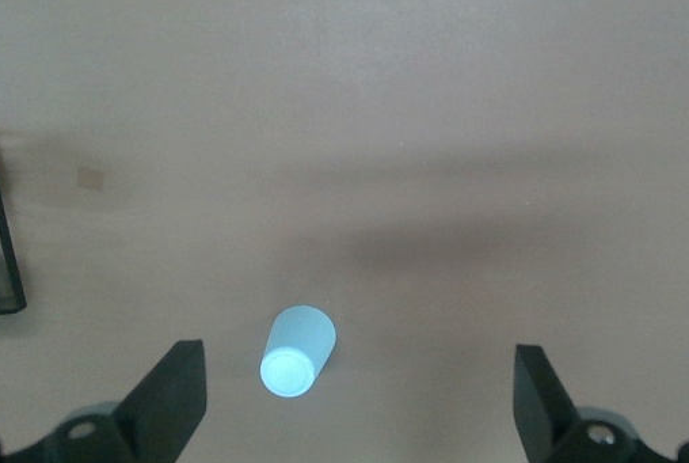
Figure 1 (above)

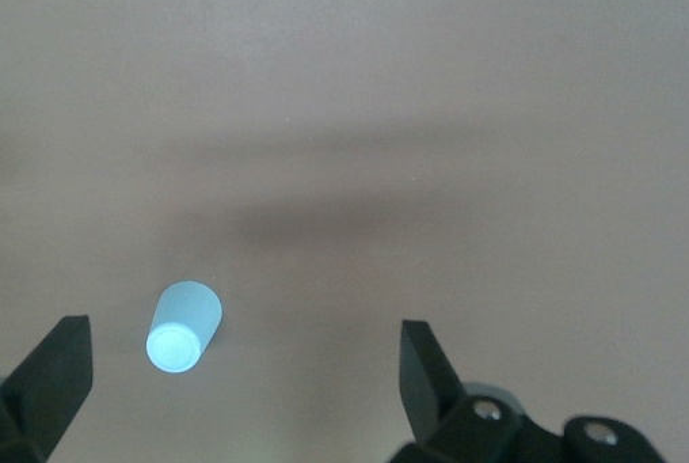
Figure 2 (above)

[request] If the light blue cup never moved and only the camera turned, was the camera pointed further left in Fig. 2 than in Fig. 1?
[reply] No.
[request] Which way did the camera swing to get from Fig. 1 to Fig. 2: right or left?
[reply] Right.
